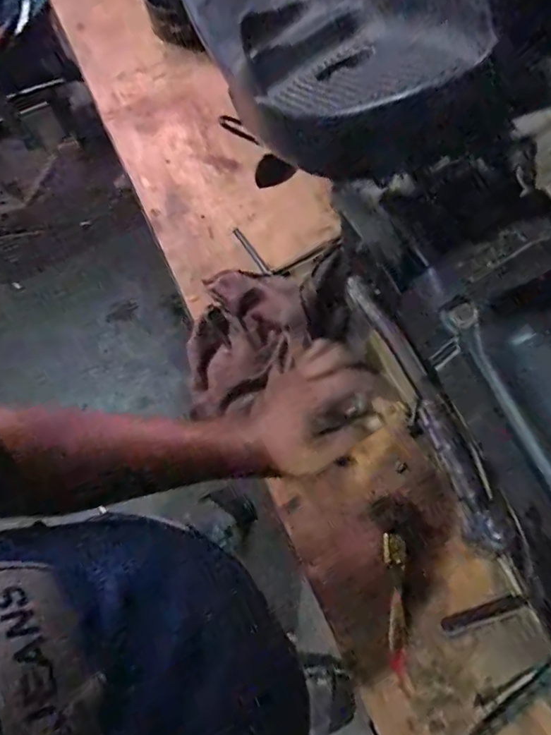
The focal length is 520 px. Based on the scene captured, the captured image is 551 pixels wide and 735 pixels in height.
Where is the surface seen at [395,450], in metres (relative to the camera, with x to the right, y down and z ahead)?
(0.137, 0.094, 0.605)

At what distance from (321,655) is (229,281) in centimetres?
41.5

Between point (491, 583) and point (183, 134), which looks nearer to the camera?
point (491, 583)

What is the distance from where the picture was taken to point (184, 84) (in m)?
0.868

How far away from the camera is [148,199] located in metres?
0.757

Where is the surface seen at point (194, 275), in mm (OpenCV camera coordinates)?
(-111, -127, 713)

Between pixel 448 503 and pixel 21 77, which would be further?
pixel 21 77

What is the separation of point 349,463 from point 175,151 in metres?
0.530

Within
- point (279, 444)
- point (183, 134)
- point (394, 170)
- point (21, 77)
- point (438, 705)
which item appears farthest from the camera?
point (21, 77)

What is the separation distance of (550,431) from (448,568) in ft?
1.203

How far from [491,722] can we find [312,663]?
17.0 centimetres

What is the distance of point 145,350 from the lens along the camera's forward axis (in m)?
0.711

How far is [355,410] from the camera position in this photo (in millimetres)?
422

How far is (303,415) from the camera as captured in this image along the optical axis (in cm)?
42.8

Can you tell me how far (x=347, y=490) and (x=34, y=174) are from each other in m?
1.403

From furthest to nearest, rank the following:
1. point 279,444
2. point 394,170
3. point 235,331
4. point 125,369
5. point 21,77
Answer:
point 21,77 → point 125,369 → point 235,331 → point 279,444 → point 394,170

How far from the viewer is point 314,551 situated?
0.586 metres

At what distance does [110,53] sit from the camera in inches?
33.19

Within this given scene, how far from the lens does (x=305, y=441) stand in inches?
16.79

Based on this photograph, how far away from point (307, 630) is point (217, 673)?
217mm

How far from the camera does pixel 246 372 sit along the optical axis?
2.089ft

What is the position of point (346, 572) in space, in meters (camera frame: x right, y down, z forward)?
(0.075, 0.216, 0.572)
